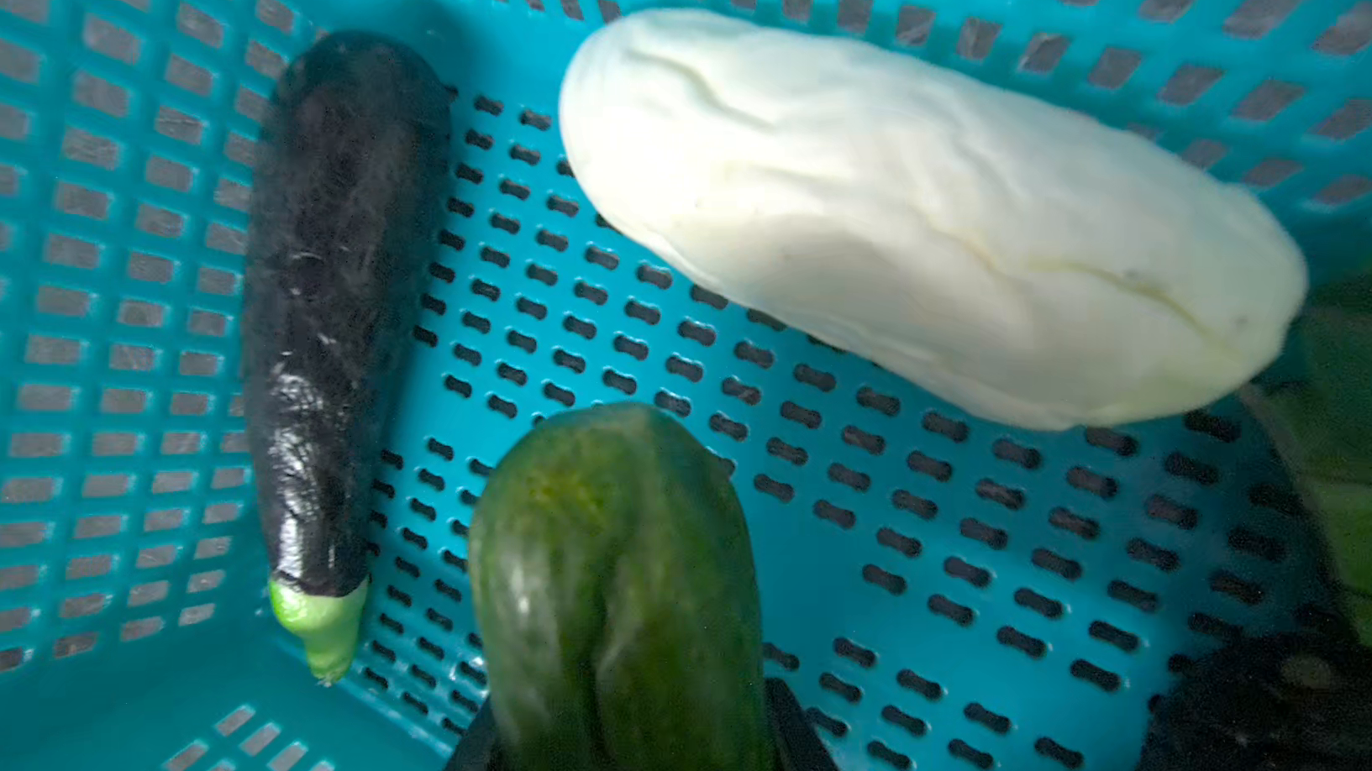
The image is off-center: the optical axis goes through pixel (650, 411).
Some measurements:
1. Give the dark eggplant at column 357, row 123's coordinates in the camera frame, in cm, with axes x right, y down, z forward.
-6.4, -5.8, 12.6
